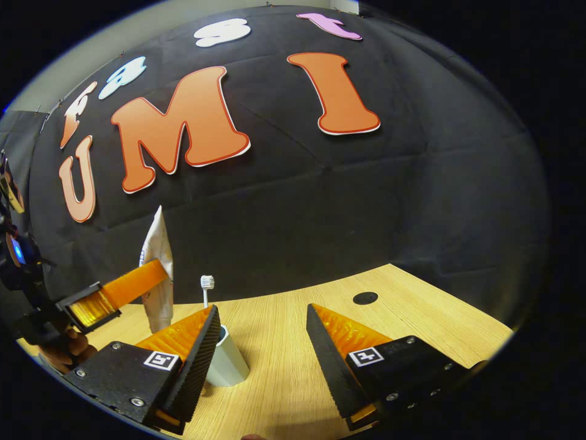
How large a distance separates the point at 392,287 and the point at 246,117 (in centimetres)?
56.1

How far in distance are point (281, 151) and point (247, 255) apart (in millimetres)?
302

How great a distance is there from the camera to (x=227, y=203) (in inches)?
17.41

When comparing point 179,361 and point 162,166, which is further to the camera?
point 162,166

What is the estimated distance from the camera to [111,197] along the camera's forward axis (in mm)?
399

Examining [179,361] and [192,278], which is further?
[192,278]

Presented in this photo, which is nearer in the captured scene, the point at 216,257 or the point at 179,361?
the point at 179,361

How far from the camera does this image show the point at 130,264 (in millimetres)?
464

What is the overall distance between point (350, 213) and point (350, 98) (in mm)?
332

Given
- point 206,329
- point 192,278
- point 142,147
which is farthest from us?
point 192,278

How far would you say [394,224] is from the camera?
1.602 feet

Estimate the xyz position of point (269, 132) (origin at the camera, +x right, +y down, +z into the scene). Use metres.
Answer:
(-0.045, -0.227, 0.404)

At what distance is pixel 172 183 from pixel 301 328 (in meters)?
0.482

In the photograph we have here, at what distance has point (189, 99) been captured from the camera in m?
0.350

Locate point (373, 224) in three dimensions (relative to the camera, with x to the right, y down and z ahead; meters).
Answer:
(0.213, 0.012, 0.485)

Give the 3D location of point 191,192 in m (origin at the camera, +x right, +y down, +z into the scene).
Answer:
(-0.243, -0.080, 0.426)

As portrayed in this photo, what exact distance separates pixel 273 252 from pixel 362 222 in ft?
0.803

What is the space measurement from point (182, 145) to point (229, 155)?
13.0 centimetres

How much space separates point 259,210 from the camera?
1.488 ft

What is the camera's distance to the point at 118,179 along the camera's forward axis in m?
0.388

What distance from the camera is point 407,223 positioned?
489 mm

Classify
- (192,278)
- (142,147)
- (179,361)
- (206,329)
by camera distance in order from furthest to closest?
(192,278) → (142,147) → (206,329) → (179,361)

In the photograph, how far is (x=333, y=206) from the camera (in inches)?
18.31
